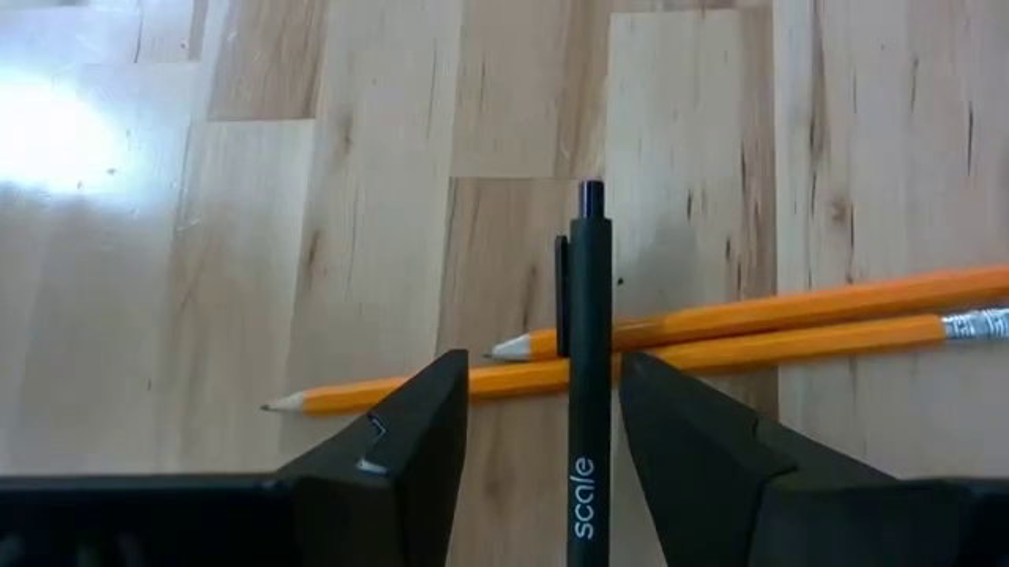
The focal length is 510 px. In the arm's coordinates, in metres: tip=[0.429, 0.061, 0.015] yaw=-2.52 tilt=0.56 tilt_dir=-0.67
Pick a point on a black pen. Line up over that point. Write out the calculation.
Black pen: pixel (588, 347)
Spot straight below the gripper: (557, 376)
Offset right in the picture ≈ 0.007 m
Offset up in the picture ≈ 0.006 m
Picture right, in the arm's axes = (cos(yaw), sin(yaw)) = (cos(-2.52), sin(-2.52)) = (-0.813, -0.582)
Picture up, in the arm's axes = (-sin(yaw), cos(yaw)) = (0.582, -0.813)
Move = offset right × picture right + offset up × picture up = 0.007 × (-0.813, -0.582) + 0.006 × (0.582, -0.813) = (-0.002, -0.009) m
Goal = tip + move = (0.429, 0.061) + (-0.002, -0.009) = (0.427, 0.052) m
Distance to move = √((-0.002)² + (-0.009)²) = 0.009 m
Lined up before moving (within 0.02 m)? 0.009 < 0.02, so yes
